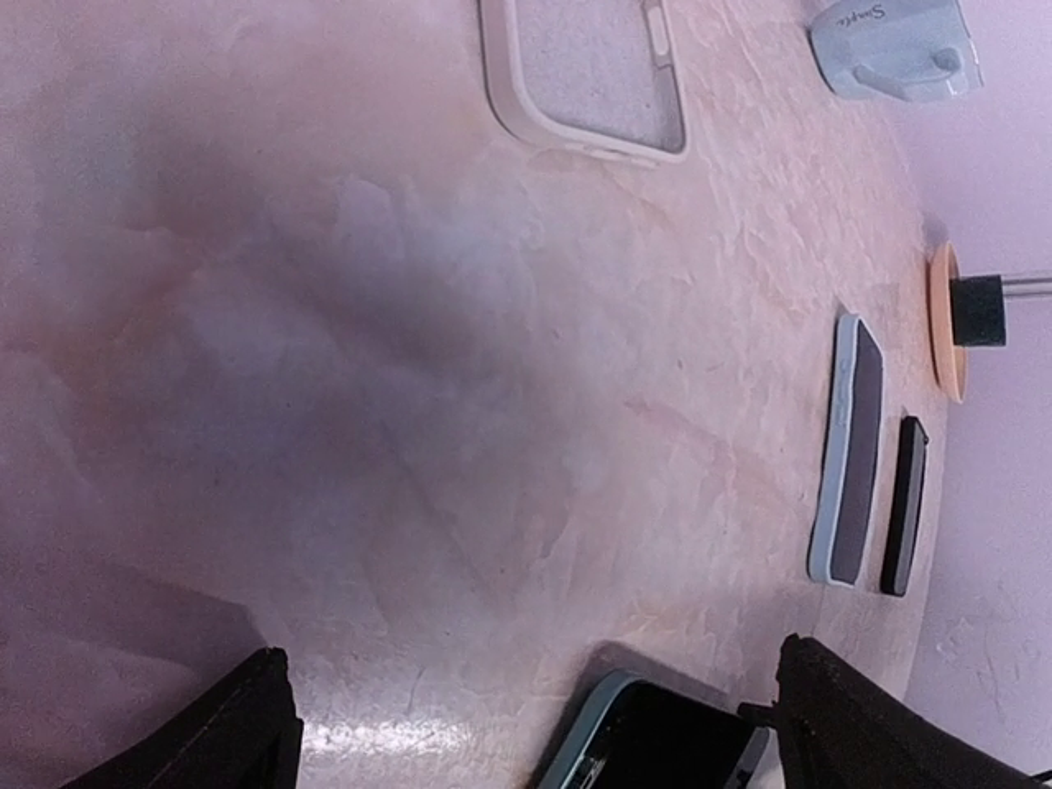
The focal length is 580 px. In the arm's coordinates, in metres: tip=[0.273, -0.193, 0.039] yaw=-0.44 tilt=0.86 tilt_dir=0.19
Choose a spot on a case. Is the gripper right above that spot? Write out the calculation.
Case: pixel (582, 78)
Spot straight below the gripper: (427, 629)
Error right in the image: about 0.050 m
Error up in the image: about 0.143 m
Image right, in the arm's axes = (cos(yaw), sin(yaw)) = (cos(-0.44), sin(-0.44)) = (0.905, -0.426)
Image up, in the arm's axes = (-sin(yaw), cos(yaw)) = (0.426, 0.905)
Move = error right * image right + error up * image up = 0.050 * (0.905, -0.426) + 0.143 * (0.426, 0.905) = (0.106, 0.108) m
Goal = tip + move = (0.273, -0.193) + (0.106, 0.108) = (0.379, -0.085) m
Length of the move = sqrt(0.106^2 + 0.108^2) = 0.151 m
Lined up (within 0.02 m)? 0.151 >= 0.02, so no
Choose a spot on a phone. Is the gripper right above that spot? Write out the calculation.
Phone: pixel (636, 735)
Spot straight below the gripper: (427, 629)
Error right in the image: about 0.062 m
Error up in the image: about -0.052 m
Image right, in the arm's axes = (cos(yaw), sin(yaw)) = (cos(-0.44), sin(-0.44)) = (0.905, -0.426)
Image up, in the arm's axes = (-sin(yaw), cos(yaw)) = (0.426, 0.905)
Move = error right * image right + error up * image up = 0.062 * (0.905, -0.426) + (-0.052) * (0.426, 0.905) = (0.034, -0.073) m
Goal = tip + move = (0.273, -0.193) + (0.034, -0.073) = (0.307, -0.266) m
Length of the move = sqrt(0.034^2 + (-0.073)^2) = 0.081 m
Lined up (within 0.02 m)? 0.081 >= 0.02, so no
